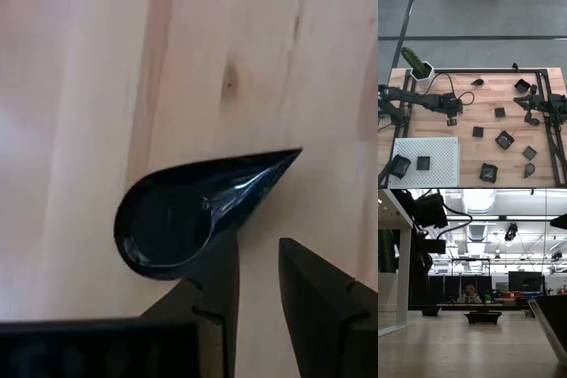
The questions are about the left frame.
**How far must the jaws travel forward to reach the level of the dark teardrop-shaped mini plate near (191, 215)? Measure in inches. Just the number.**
1.5

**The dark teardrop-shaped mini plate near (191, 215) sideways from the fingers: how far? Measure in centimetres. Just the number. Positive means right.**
-2.7

